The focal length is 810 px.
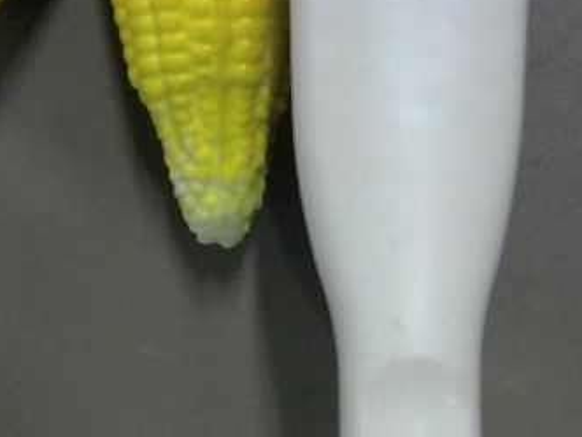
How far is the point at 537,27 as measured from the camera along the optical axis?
0.186 metres

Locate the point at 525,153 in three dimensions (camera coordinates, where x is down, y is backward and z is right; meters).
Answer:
(-0.015, -0.190, 0.055)

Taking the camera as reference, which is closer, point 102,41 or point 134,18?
point 134,18

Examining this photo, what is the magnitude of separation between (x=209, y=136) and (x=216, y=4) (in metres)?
0.027

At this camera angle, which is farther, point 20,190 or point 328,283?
point 20,190

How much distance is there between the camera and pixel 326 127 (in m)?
0.134

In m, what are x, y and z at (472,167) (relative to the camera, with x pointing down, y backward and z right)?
(-0.008, -0.130, 0.029)

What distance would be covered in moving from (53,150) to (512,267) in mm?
121

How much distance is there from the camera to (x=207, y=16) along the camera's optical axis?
0.162 metres

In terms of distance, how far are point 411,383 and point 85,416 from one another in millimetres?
126

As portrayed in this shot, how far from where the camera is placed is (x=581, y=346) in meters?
0.193

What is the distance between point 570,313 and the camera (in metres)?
0.193

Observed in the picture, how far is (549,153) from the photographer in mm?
189

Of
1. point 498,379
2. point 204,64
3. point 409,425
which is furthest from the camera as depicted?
point 498,379

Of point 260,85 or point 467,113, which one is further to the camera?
point 260,85

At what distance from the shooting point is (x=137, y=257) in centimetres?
21.4

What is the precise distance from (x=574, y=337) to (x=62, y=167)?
0.137 meters

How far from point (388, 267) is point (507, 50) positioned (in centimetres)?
4.1

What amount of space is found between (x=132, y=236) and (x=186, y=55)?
0.064m

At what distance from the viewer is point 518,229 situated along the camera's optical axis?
0.632ft

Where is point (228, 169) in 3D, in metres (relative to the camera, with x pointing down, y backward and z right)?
(-0.010, -0.175, -0.013)

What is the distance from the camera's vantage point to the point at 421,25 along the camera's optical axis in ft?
0.422

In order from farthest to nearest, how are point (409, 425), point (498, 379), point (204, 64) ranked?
point (498, 379)
point (204, 64)
point (409, 425)
